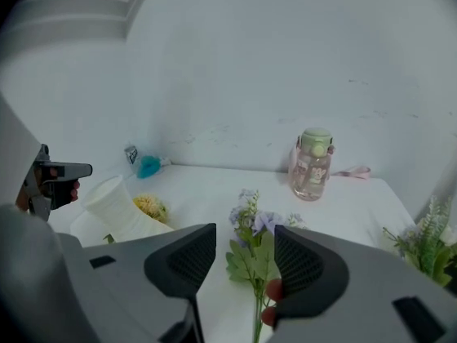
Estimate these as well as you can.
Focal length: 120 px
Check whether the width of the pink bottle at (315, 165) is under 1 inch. no
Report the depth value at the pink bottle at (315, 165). ~25.0 centimeters
